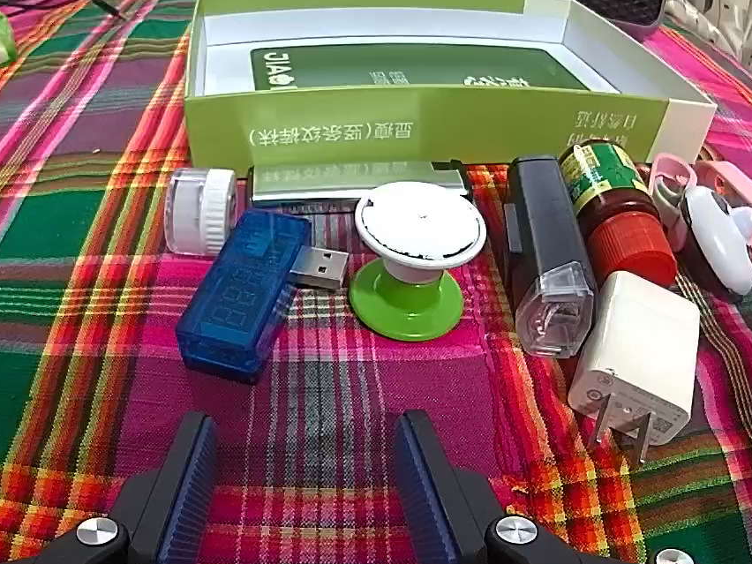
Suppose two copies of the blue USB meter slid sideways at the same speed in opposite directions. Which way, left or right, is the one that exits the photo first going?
left
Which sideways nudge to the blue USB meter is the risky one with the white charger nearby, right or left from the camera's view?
right
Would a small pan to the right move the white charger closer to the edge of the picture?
no
